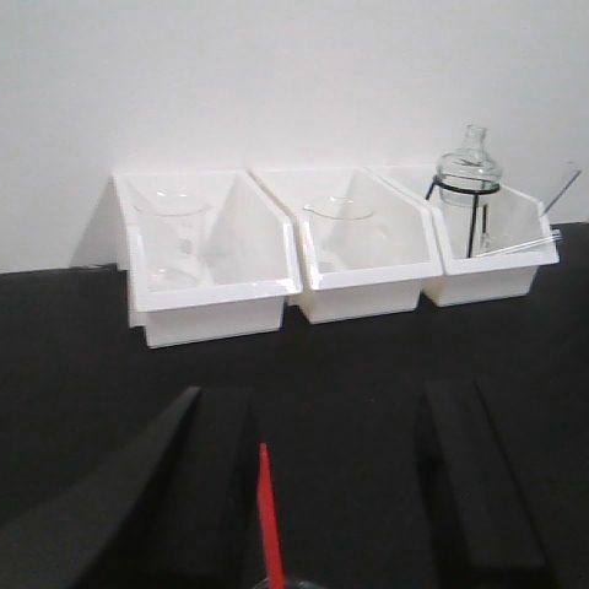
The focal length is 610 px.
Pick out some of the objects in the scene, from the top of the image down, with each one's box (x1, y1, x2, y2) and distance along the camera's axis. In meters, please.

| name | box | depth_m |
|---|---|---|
| metal rod | [544, 162, 582, 215] | 0.977 |
| white plastic bin | [371, 164, 558, 307] | 0.748 |
| white plastic bin | [253, 168, 442, 323] | 0.665 |
| white plastic bin | [114, 171, 301, 347] | 0.662 |
| clear plastic cup | [135, 190, 210, 291] | 0.693 |

